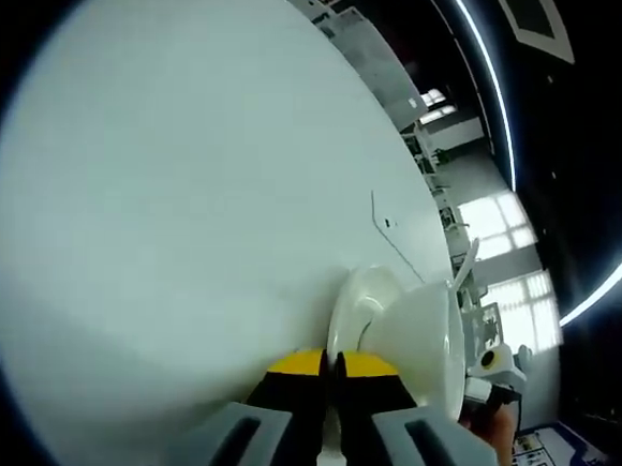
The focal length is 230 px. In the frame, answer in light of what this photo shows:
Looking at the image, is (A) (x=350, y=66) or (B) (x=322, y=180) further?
(A) (x=350, y=66)

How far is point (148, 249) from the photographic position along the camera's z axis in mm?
71

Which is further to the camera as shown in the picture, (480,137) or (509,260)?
(480,137)

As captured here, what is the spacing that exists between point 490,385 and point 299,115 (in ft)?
1.036

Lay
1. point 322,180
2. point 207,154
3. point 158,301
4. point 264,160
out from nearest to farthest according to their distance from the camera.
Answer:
point 158,301
point 207,154
point 264,160
point 322,180

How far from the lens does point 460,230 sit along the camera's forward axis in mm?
4224

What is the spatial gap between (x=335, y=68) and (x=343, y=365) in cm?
49.8

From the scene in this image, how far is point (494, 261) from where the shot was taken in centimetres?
356.4

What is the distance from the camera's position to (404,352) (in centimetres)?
10.1

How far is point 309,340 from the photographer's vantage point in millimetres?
117

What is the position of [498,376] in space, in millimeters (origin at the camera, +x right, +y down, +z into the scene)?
(202, 154, 144)

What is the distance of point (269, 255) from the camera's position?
11.8 centimetres

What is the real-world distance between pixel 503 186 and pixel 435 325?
20.131 ft

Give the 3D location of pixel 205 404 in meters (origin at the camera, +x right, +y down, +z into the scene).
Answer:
(-0.044, 0.066, 0.063)

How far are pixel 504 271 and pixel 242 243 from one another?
16.867ft

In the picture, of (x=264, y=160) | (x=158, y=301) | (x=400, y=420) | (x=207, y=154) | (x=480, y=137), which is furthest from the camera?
(x=480, y=137)

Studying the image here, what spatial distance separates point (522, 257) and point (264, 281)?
5291 mm

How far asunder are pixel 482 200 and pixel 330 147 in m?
5.803

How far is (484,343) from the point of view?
4.220 feet

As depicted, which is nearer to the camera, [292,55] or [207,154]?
[207,154]

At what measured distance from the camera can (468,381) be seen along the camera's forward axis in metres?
0.136

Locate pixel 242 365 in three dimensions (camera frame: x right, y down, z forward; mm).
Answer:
(-31, 57, 83)

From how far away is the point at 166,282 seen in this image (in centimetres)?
7.3
